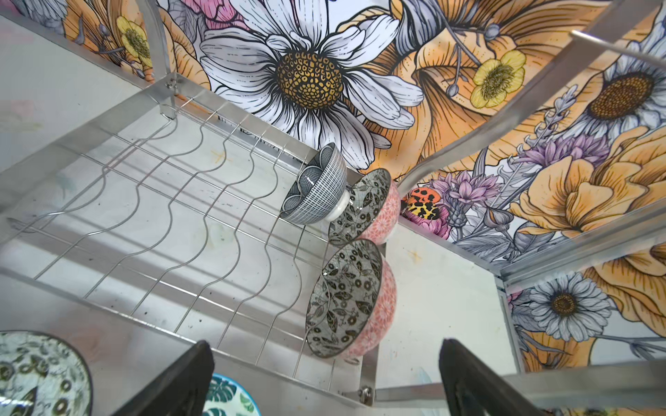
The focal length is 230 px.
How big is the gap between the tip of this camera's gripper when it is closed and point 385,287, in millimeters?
116

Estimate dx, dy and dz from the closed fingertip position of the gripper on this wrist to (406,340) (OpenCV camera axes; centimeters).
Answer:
(11.6, 11.2, 24.3)

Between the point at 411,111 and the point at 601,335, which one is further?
the point at 601,335

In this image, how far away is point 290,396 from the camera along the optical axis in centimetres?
24.9

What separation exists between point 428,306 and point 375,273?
0.180 meters

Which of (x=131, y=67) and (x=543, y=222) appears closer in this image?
(x=131, y=67)

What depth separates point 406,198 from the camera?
0.472 meters

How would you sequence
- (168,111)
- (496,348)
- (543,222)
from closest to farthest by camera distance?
(168,111), (496,348), (543,222)

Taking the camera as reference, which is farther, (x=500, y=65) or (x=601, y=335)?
(x=601, y=335)

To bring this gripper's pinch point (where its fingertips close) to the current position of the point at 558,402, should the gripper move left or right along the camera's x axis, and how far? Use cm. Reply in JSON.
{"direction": "right", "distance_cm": 10.7}

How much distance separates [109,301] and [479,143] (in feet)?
1.317

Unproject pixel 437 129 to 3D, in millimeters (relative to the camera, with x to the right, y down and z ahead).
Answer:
(173, -133, 362)

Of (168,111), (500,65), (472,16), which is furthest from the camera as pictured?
(168,111)

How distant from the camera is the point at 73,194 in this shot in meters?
0.267

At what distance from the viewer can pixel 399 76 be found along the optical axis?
32.3 centimetres

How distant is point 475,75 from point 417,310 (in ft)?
1.060

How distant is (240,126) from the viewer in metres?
0.365

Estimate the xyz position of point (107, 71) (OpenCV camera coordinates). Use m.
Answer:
(-0.353, -0.225, 0.376)

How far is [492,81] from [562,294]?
1.368 feet

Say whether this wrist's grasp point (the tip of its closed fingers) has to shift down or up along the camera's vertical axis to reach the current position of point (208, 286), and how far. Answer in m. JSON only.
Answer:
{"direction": "down", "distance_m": 0.022}

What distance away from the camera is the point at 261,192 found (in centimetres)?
37.0

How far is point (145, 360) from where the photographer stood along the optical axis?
0.716 feet

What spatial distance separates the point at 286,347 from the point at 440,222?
39.2 centimetres

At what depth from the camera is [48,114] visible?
30.4 cm

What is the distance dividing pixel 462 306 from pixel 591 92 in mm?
330

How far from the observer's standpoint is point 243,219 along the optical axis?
33.4 centimetres

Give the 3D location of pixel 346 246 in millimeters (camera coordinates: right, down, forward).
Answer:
(24, 29, 277)
